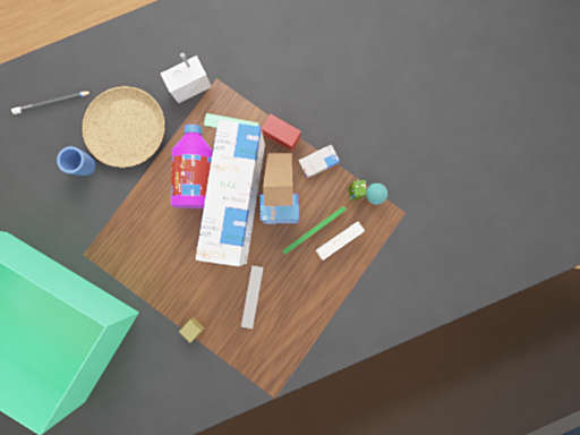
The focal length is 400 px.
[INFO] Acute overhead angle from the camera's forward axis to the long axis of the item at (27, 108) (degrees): 77
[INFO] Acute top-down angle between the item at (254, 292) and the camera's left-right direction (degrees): 80
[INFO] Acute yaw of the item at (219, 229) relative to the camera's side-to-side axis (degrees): 82
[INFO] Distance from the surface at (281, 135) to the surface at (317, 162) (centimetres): 8
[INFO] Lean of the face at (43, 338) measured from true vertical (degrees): 90
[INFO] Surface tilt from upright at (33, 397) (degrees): 0
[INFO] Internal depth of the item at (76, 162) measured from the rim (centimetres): 5
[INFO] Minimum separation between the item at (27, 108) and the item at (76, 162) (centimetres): 11
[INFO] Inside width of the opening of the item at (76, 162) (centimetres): 4
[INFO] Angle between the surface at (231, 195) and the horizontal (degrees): 0
